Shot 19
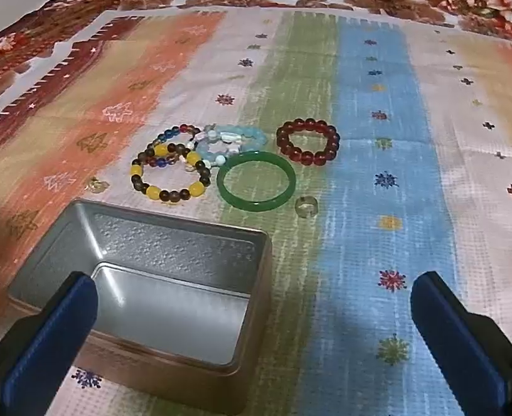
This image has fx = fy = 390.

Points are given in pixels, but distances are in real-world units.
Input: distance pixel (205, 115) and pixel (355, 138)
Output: 17.9 cm.
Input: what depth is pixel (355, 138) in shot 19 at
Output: 40.6 cm.
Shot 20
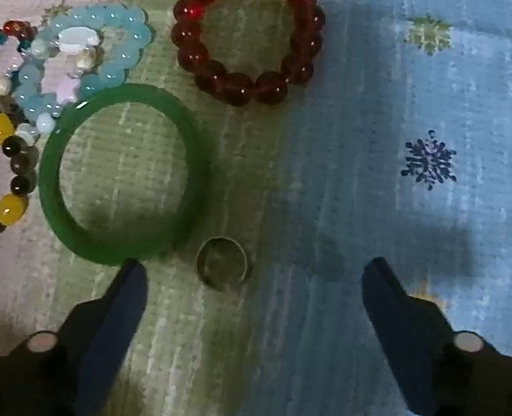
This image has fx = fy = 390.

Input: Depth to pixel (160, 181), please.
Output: 14.9 cm.
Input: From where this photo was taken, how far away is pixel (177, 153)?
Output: 15.1 cm.
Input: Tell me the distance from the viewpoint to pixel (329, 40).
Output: 15.1 cm.
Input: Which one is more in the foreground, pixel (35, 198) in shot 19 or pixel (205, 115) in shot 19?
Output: Pixel (35, 198) in shot 19.
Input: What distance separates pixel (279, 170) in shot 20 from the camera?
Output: 14.5 cm.
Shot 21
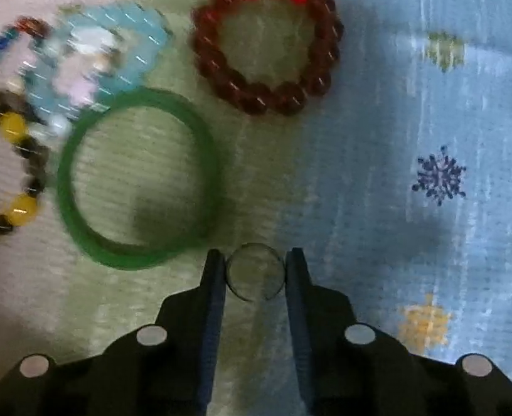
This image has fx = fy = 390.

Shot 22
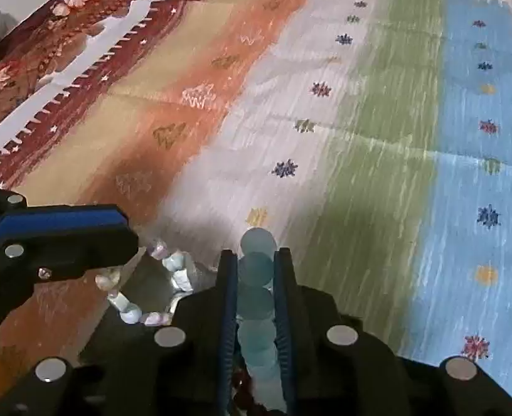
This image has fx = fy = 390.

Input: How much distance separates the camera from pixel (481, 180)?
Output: 31.2 cm.
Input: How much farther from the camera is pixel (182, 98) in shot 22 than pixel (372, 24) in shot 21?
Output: 27.9 cm.
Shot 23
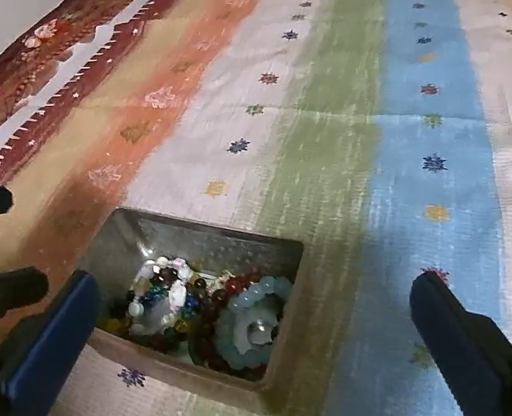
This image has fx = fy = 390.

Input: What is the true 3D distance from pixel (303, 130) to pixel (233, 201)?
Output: 10.9 cm.
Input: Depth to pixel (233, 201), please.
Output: 34.0 cm.
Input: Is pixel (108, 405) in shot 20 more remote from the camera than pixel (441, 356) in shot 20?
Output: Yes.
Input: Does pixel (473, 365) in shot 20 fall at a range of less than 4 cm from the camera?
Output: No.
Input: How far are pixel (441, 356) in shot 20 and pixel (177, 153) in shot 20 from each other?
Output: 11.9 cm.
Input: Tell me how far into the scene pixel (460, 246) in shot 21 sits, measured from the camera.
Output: 13.7 cm.
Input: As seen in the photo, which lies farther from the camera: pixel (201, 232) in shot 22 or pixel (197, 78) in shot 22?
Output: Pixel (197, 78) in shot 22.
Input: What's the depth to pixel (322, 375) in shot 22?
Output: 7.6 cm.
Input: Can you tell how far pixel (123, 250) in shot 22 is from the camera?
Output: 14.2 cm.
